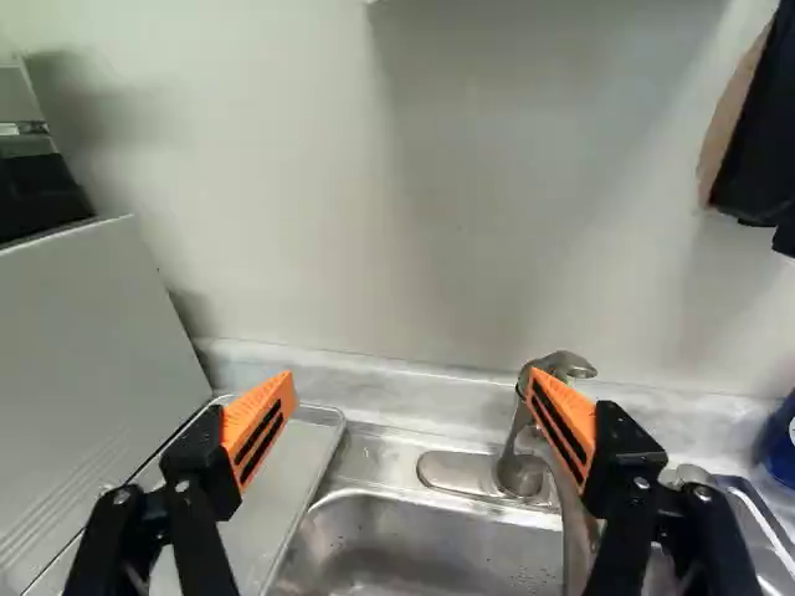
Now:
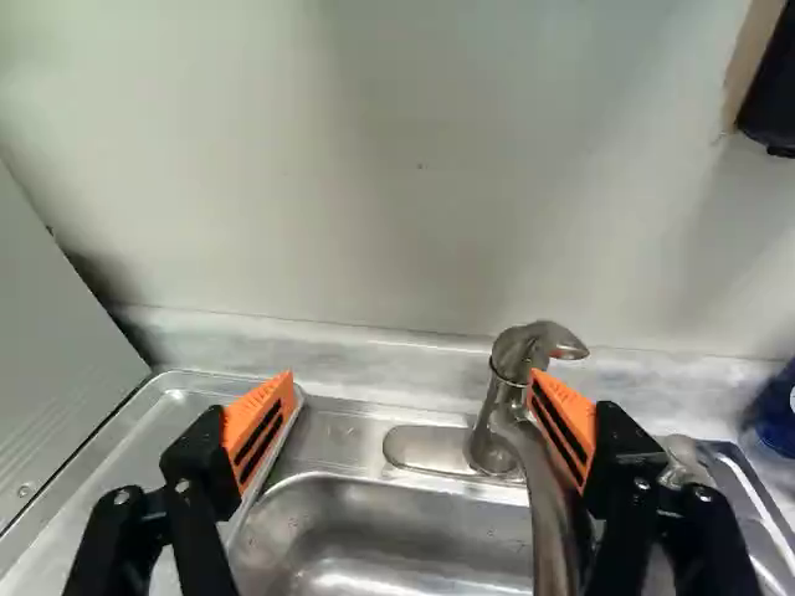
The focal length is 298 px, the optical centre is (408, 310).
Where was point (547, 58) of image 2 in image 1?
[555, 161]
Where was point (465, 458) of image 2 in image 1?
[493, 482]
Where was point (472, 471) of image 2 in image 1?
[499, 493]
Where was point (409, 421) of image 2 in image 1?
[441, 447]
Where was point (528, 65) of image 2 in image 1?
[541, 165]
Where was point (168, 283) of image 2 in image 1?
[239, 318]
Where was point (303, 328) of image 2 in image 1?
[349, 359]
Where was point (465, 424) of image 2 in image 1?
[492, 451]
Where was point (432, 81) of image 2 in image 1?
[470, 175]
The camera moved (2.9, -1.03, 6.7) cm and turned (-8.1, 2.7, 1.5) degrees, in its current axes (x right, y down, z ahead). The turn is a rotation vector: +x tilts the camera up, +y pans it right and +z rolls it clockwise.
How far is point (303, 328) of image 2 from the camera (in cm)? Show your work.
Same point in image 1: (349, 359)
Lens distortion: small
Without the rotation = (349, 359) rotated by (8.1, -2.7, -1.5) degrees = (336, 318)
Parallax in x = 336 − 303 = 33 px
Pixels from centre = 336 − 408 = -72 px
Depth = (focal length × move right − pixels from centre × move ahead) / parallax = (298 × 2.9 − (-72) × 6.7) / 33 = (864.2 − (-482.4)) / 33 = 1346.6 / 33 = 40.8 cm
